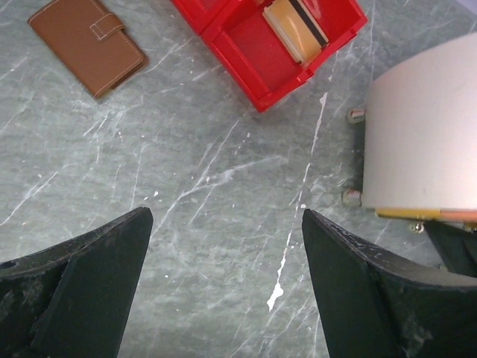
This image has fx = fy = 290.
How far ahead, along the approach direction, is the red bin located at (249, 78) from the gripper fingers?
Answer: 0.248 m
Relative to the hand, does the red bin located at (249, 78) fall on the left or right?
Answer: Right
